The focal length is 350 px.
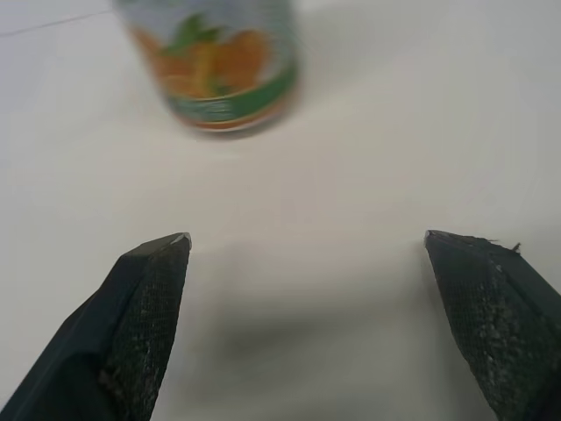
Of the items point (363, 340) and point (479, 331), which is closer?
point (479, 331)

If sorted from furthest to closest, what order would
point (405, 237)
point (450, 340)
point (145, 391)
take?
point (405, 237) > point (450, 340) > point (145, 391)

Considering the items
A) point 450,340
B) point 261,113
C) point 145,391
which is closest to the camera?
point 145,391

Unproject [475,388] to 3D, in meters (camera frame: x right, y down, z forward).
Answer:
(0.048, 0.043, 0.084)

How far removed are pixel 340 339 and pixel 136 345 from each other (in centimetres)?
5.6

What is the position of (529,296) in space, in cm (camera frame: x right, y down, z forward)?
(4.5, 1.5, 6.1)

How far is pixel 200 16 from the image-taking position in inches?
3.92

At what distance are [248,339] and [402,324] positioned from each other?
0.145 ft

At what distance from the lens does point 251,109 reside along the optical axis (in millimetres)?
133

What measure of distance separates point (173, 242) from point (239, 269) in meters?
0.03

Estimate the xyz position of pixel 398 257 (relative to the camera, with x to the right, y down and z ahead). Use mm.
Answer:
(38, 14, 111)

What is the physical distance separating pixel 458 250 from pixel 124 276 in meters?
0.07

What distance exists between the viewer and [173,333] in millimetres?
84

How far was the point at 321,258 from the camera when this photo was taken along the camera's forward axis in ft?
0.37

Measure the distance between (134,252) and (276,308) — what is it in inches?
1.83

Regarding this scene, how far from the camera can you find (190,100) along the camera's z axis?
12.6cm

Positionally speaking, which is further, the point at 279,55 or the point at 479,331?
the point at 279,55

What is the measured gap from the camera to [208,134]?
153 mm

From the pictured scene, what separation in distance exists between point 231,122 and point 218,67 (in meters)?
0.02

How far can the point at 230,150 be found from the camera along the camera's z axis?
0.15 meters

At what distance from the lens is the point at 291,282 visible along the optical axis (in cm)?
11.0

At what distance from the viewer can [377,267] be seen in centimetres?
11.0
